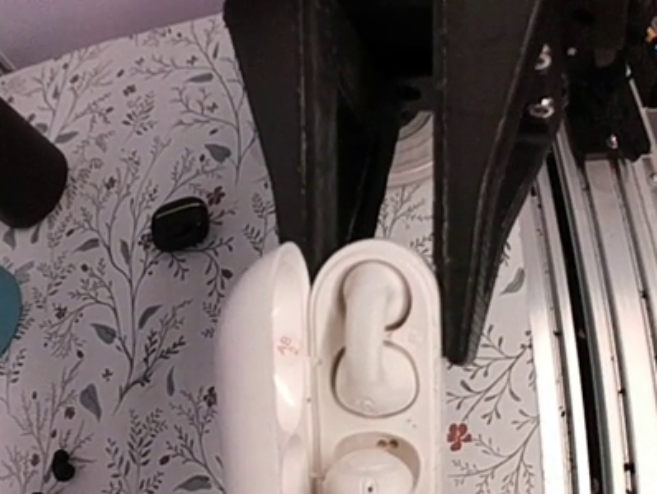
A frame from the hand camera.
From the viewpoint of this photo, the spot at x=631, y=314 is 36.5 cm away.
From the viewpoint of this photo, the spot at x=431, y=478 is 9.7 cm away.
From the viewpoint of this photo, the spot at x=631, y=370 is 34.7 cm away.
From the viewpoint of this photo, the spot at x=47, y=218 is 53.9 cm away.
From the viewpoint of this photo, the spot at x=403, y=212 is 44.4 cm away.
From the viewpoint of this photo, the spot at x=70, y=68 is 65.1 cm away.
